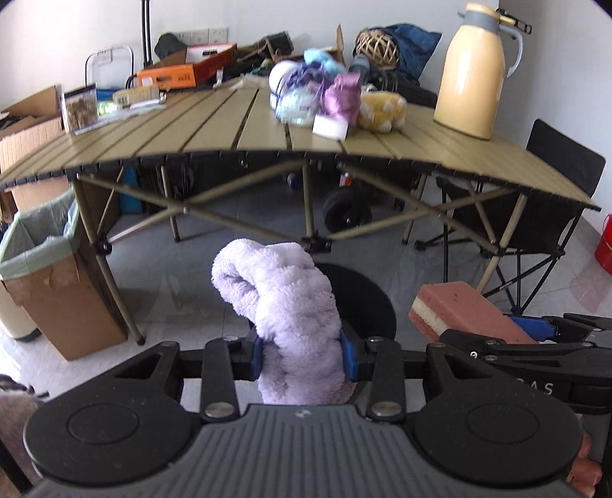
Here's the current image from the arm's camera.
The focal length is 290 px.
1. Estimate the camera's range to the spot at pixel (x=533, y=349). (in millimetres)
The depth is 99 mm.
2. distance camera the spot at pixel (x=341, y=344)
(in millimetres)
The depth is 119 mm.
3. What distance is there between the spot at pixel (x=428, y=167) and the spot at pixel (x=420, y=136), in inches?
Straight line: 5.6 in.
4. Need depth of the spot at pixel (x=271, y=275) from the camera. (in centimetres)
Estimated at 12.1 cm.
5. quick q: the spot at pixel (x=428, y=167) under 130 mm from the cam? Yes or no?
No.
